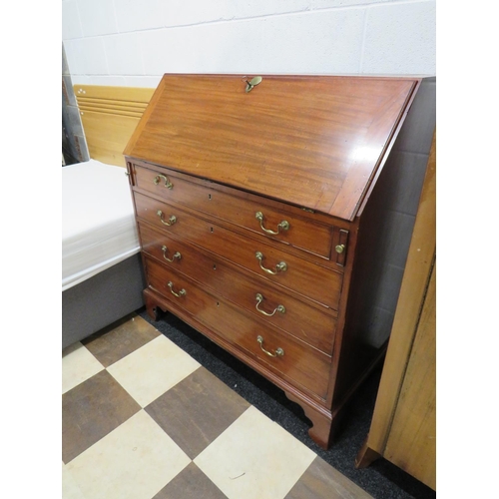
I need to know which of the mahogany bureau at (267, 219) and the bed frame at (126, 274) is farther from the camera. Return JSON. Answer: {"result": "bed frame"}
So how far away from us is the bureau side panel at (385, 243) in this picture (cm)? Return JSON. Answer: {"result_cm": 141.9}
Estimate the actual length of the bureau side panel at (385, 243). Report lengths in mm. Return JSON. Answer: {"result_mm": 1033}
